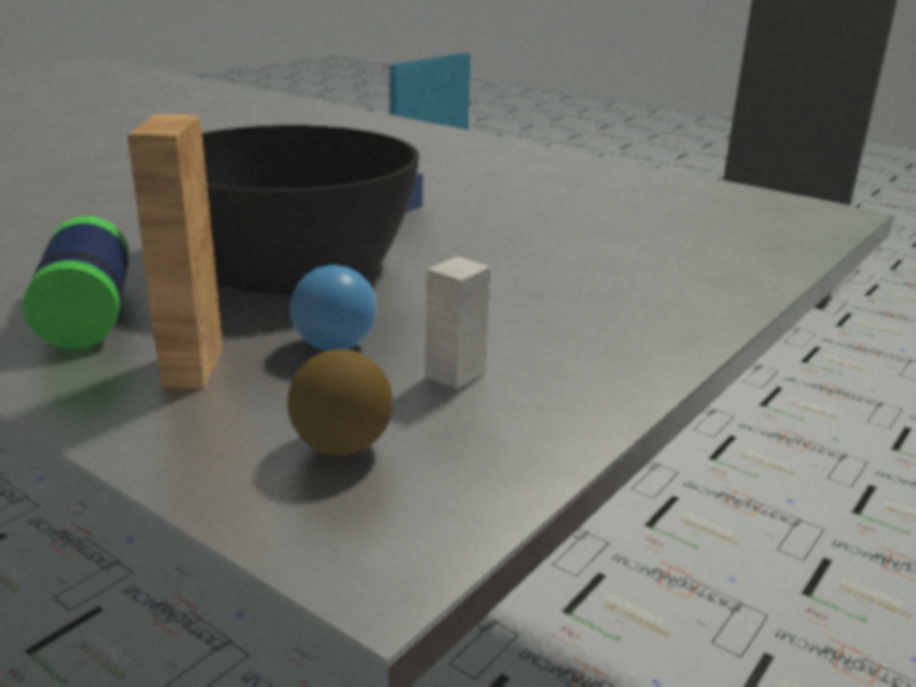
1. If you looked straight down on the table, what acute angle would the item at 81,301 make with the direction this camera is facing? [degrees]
15
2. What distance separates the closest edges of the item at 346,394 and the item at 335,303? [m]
0.08
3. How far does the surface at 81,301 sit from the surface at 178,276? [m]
0.12
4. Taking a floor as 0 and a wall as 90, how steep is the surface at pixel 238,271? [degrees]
65
